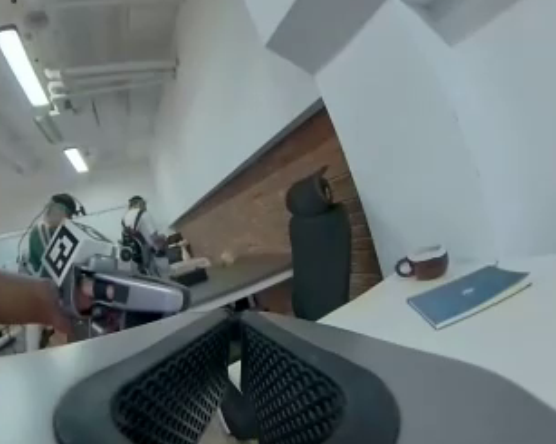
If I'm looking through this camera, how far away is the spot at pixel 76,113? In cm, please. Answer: 235.5 cm
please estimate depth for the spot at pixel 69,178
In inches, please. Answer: 168.0 in
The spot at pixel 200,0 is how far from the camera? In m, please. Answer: 1.492 m
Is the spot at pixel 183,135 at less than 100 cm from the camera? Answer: nope
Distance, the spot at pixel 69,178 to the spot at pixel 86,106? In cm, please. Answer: 270.2 cm
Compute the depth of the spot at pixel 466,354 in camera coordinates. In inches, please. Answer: 13.9 in
